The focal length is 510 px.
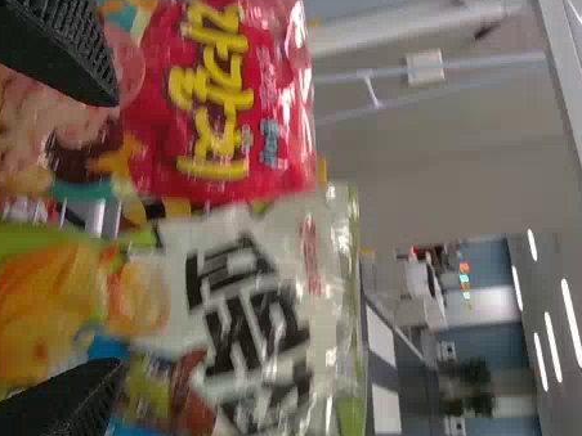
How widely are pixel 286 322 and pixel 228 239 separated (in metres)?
0.06

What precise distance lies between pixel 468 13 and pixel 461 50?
141.9 cm

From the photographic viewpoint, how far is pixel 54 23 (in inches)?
4.93

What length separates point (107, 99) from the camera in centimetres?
16.0

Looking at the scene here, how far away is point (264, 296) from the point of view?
26.5cm

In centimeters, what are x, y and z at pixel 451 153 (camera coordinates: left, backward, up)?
(-49.8, -155.6, 20.0)

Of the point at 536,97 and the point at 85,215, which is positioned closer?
the point at 85,215

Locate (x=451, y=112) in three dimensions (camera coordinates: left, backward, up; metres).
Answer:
(-0.506, -1.581, 0.334)

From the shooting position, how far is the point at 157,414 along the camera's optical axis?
25.4 centimetres

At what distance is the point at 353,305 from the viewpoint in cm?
28.1

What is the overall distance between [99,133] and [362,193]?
147.9 centimetres

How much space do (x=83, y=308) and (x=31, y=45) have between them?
16.5 centimetres

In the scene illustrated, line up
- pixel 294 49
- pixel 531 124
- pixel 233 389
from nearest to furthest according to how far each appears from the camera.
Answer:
pixel 233 389 < pixel 294 49 < pixel 531 124

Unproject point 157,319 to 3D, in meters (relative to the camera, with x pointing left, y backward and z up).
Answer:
(0.067, -0.259, -0.052)

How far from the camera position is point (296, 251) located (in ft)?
0.91

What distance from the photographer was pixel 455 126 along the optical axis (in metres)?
1.57

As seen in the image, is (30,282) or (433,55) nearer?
(30,282)

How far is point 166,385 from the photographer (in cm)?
25.0

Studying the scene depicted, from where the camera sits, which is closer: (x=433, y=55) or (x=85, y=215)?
(x=85, y=215)

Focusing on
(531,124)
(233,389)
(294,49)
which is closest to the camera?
(233,389)

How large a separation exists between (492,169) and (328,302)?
4.984 ft

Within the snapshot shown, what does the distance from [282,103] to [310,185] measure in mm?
57

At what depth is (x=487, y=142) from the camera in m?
1.53
